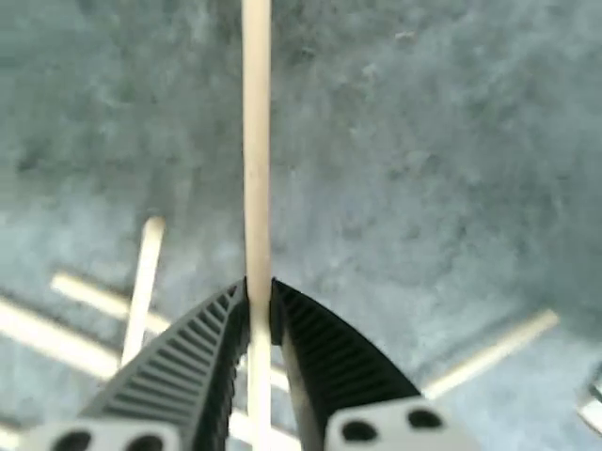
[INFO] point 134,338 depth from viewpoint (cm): 18.0
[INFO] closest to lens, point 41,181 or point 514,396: point 41,181
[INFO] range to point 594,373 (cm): 21.2
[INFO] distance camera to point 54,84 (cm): 14.2
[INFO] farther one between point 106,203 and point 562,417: point 562,417
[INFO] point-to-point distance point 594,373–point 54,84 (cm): 26.8
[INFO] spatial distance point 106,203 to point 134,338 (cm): 6.0
